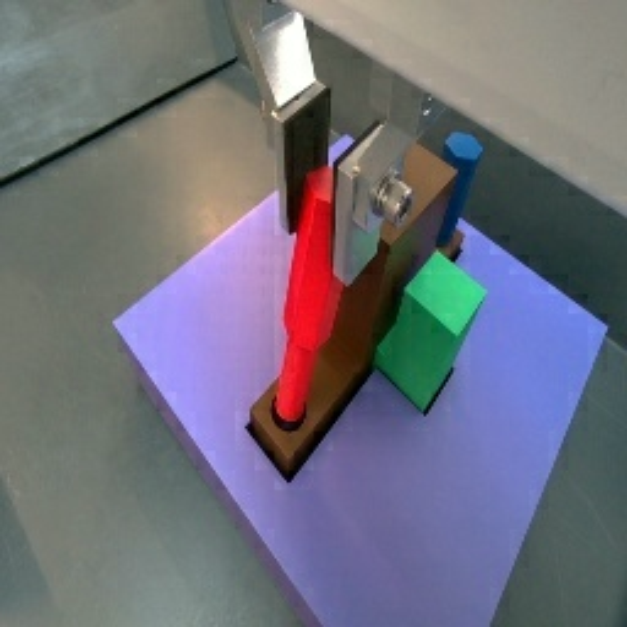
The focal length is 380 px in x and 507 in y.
Question: how far the peg at (x=307, y=307) from the spot at (x=388, y=211)
a. 2.9 cm
b. 5.9 cm
c. 1.4 cm
Answer: b

Question: How far off is the spot at (x=518, y=40) from the spot at (x=515, y=182)?
a. 135.9 cm
b. 31.7 cm
c. 65.7 cm
d. 15.3 cm
Answer: b

Question: Distance of the peg at (x=307, y=307) from camera < 40 cm?
a. Yes
b. No
Answer: a

Question: Let me know whether the spot at (x=50, y=241) is farther from the camera than 64 cm.
a. No
b. Yes
Answer: a

Question: Depth of the spot at (x=518, y=40) from the viewer?
a. 2.1 cm
b. 3.6 cm
c. 6.0 cm
Answer: c

